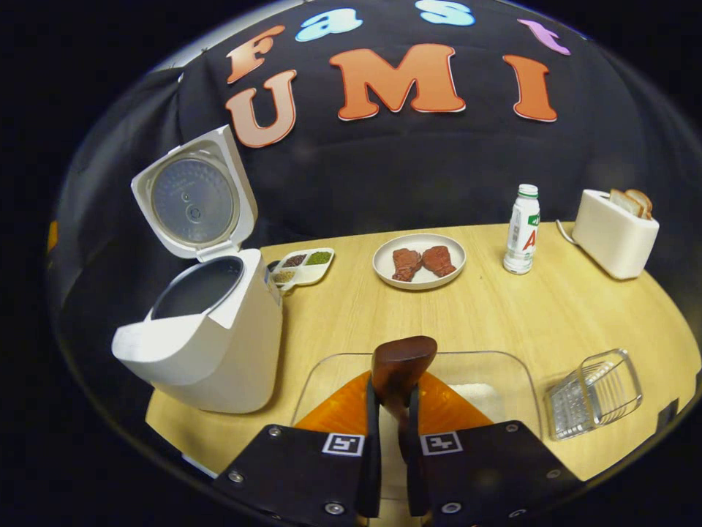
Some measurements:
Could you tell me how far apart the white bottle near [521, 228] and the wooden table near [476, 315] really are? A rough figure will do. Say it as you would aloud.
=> twenty centimetres
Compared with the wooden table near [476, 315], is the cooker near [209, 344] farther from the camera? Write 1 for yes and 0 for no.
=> 0
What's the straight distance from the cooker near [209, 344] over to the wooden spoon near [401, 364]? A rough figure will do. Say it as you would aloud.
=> nineteen centimetres
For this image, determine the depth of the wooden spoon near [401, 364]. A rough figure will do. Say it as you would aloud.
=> nine centimetres
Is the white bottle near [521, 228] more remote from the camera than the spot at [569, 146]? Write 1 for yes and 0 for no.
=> 0
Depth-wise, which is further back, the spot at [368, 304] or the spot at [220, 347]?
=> the spot at [368, 304]
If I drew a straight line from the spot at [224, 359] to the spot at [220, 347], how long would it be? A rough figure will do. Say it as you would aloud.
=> two centimetres
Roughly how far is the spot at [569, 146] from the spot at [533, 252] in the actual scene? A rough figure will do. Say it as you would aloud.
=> fifty-one centimetres
